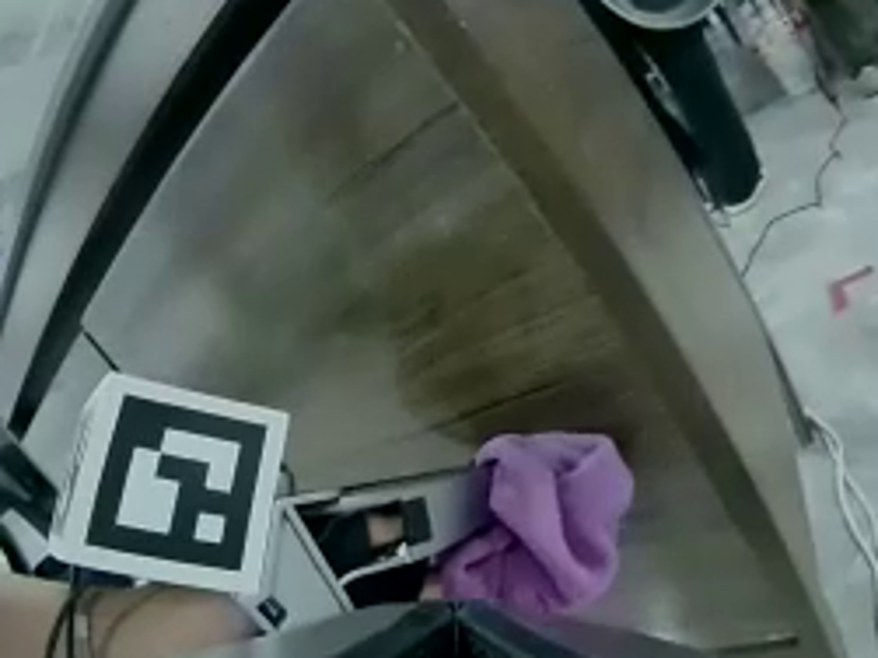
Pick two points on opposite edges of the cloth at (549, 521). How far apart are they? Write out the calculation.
Actual size ~ 6.5 cm
Endpoints: (481, 507), (618, 535)
Apparent size = sqrt((618 - 481)**2 + (535 - 507)**2) = 140 px
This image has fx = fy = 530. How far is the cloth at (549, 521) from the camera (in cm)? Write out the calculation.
Distance = focal length * actual size / apparent size = 530 * 6.5 / 140 = 24.6 cm
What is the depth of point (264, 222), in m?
0.260
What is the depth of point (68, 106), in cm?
25.7
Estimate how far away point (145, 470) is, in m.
0.154
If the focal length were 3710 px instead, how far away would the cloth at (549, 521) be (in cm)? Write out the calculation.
Distance = focal length * actual size / apparent size = 3710 * 6.5 / 140 = 172.2 cm
